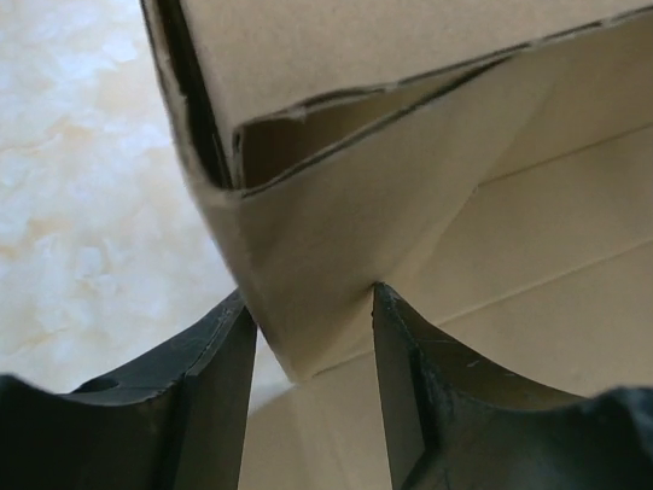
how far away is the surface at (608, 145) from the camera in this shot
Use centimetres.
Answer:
26.5
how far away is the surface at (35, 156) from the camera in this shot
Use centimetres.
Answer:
24.7
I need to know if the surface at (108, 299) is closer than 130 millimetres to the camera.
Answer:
no
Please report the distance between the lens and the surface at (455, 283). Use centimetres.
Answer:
23.5
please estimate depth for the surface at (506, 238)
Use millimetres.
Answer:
244
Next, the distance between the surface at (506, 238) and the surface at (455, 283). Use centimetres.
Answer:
3.7
